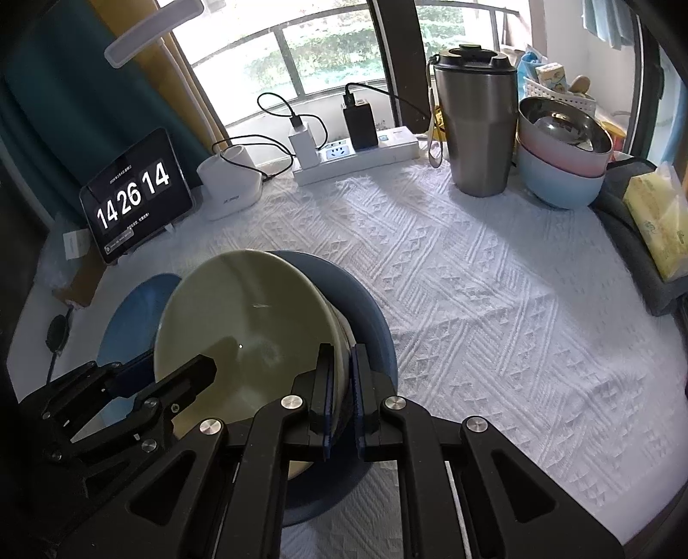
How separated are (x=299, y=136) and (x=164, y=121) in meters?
0.258

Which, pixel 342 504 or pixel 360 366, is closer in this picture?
pixel 360 366

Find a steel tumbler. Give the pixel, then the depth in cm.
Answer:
(477,125), 19.8 cm

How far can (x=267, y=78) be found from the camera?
1.386 meters

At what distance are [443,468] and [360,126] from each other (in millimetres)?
367

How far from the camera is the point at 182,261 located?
1.094 ft

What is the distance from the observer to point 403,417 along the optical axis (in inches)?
2.82

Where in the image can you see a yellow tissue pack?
[658, 219]

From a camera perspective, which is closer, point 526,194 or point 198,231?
point 526,194

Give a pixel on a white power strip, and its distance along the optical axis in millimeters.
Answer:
[357, 159], 341 millimeters

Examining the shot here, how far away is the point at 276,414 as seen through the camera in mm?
72

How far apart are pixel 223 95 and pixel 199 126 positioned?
165.4 cm

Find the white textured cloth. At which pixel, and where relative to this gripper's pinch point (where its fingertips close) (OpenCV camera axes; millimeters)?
[473, 280], offset (115, -37, 81)

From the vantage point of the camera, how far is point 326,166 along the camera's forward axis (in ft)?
1.133

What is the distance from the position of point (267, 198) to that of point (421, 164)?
0.225 metres

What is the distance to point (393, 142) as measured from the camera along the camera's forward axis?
1.104 ft

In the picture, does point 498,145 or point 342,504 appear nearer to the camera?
point 342,504

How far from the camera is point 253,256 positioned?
0.440 feet

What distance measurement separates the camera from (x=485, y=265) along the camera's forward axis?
215 millimetres

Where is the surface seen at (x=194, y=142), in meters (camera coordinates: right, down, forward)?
(-0.254, -0.242, 0.363)

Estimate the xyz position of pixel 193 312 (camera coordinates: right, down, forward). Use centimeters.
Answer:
(-9.1, 1.9, 14.4)
